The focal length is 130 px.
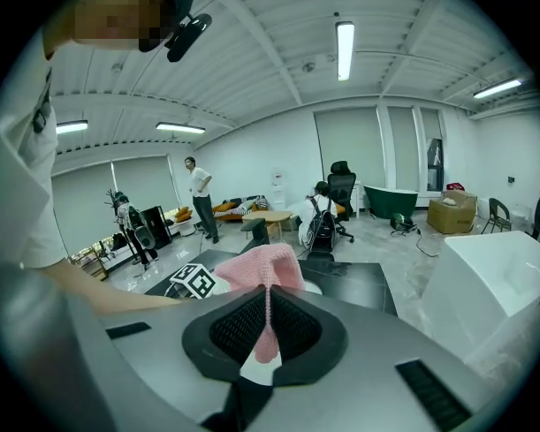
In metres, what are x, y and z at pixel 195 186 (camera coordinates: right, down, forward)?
(-1.419, -0.566, 2.338)

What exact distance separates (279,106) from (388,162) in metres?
2.789

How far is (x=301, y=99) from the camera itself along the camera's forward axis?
239.1cm

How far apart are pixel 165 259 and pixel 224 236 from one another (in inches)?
52.89

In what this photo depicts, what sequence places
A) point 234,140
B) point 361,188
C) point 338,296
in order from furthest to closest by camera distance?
point 234,140
point 361,188
point 338,296

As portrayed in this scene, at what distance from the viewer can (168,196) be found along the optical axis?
326.4cm

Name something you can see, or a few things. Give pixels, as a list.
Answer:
- cloth [264,267]

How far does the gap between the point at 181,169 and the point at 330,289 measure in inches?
181.90

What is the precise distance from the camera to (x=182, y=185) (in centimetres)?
360.0

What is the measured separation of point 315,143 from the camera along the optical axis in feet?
9.303

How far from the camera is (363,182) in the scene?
2.729m

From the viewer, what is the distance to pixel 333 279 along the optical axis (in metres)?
0.355

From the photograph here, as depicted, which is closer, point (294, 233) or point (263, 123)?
point (294, 233)

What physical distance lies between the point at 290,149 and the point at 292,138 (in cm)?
28.4

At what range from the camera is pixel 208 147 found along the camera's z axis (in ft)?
12.316

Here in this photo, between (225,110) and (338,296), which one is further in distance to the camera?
(225,110)

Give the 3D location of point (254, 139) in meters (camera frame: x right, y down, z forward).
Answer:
(-0.417, -2.037, 3.250)

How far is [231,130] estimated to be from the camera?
3245 mm
